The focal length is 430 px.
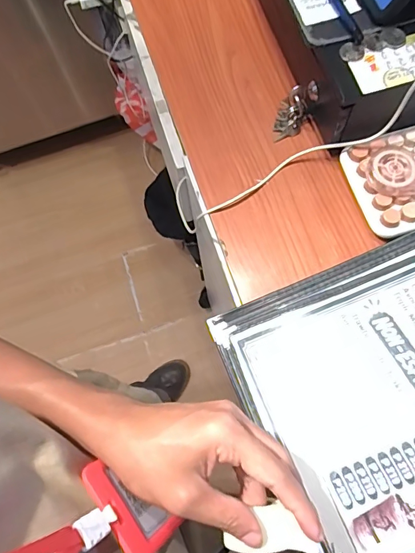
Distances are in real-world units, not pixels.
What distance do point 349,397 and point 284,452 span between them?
0.334 feet

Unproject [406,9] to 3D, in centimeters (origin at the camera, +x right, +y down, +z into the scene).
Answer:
(18.3, -24.6, 38.2)

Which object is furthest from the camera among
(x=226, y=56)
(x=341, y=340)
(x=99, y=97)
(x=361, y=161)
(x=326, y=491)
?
(x=99, y=97)

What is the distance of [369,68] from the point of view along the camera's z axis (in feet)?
1.263

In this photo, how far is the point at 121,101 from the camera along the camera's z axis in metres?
1.127

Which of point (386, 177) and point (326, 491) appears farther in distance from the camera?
point (386, 177)

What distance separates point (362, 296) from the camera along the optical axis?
401mm

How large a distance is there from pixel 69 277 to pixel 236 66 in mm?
1080

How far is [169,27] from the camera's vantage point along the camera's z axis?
1.833 ft

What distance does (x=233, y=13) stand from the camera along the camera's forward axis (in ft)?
1.753

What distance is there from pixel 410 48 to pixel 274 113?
0.148 meters

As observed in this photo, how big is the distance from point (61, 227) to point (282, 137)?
1.151 m

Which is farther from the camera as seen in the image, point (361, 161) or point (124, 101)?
point (124, 101)

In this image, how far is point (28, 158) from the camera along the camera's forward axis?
62.59 inches

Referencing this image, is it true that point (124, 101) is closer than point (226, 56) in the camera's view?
No

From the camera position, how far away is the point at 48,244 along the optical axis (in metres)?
1.450

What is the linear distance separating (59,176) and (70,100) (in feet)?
0.988

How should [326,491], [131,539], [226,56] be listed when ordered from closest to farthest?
1. [131,539]
2. [326,491]
3. [226,56]

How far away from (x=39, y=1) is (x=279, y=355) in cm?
105.9

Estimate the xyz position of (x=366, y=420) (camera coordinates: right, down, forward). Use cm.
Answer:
(13.1, 11.8, 35.9)

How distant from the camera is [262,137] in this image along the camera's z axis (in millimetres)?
480

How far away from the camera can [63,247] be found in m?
1.451

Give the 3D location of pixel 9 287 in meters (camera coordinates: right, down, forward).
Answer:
(-0.660, 0.037, 1.410)
